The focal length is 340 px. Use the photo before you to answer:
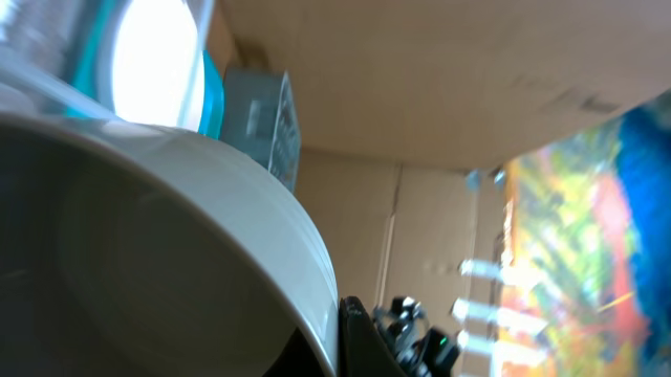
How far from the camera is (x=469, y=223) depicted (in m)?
1.249

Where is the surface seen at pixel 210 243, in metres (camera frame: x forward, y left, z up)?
(0.119, 0.044, -0.019)

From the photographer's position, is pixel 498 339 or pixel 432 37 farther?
pixel 498 339

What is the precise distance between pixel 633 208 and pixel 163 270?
5.730 feet

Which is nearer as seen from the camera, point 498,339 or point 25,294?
point 25,294

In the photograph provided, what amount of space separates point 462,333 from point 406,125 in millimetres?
803

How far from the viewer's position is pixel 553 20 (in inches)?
18.62

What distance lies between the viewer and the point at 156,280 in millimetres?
127

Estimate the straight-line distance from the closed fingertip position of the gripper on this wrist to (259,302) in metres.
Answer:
0.040

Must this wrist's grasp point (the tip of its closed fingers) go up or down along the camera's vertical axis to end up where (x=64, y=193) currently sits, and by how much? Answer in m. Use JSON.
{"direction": "up", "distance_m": 0.033}

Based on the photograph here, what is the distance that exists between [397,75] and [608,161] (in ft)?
3.923

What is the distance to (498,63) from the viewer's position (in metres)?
0.585

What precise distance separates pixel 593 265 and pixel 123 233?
5.311ft

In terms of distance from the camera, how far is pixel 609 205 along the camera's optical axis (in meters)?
1.336

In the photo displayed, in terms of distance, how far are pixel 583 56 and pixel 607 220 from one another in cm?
109.4

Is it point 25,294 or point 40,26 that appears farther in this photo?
point 40,26

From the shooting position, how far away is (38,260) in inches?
4.41

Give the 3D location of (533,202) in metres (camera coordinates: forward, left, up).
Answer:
(1.300, -0.753, -0.050)

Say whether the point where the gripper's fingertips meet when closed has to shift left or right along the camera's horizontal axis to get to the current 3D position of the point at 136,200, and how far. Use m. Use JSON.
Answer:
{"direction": "left", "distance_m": 0.066}

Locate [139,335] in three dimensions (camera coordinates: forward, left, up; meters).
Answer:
(0.131, 0.076, -0.057)

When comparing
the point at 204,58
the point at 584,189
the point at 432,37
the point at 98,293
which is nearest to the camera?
the point at 98,293

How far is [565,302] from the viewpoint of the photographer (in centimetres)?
127.7

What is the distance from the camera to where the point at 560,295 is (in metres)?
1.277

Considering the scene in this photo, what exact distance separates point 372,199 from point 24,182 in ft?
3.741

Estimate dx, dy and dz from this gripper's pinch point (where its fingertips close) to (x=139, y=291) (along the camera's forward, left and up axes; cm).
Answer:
(3.2, 7.3, -0.5)

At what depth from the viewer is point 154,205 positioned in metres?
0.114

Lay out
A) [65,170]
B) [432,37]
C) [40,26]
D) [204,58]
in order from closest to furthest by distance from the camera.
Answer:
[65,170] → [40,26] → [204,58] → [432,37]
